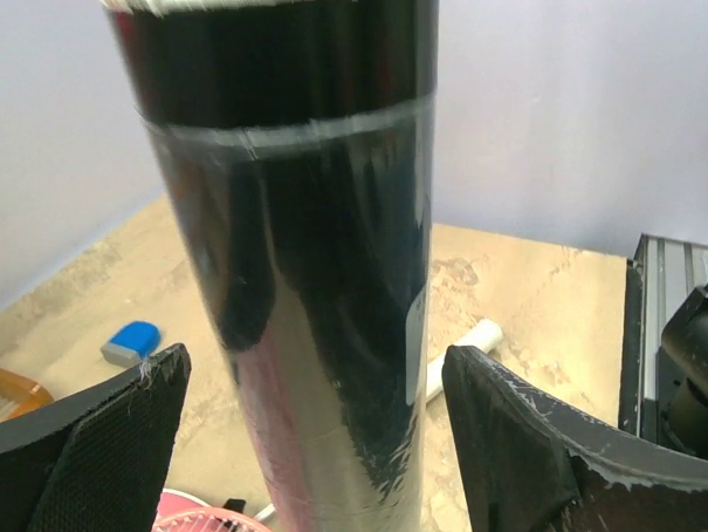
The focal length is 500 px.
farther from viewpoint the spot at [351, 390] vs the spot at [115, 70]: The spot at [115, 70].
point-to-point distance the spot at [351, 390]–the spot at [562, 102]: 22.1 in.
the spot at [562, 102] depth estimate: 23.2 in.
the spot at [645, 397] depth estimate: 18.1 in.
